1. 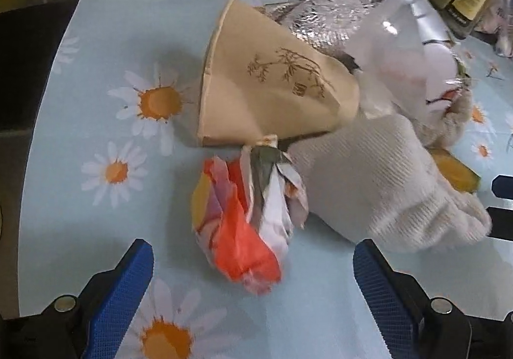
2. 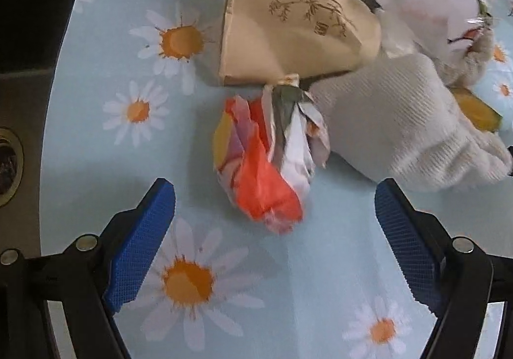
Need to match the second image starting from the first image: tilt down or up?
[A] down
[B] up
A
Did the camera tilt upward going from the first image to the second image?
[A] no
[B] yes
A
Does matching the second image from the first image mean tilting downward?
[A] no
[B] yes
B
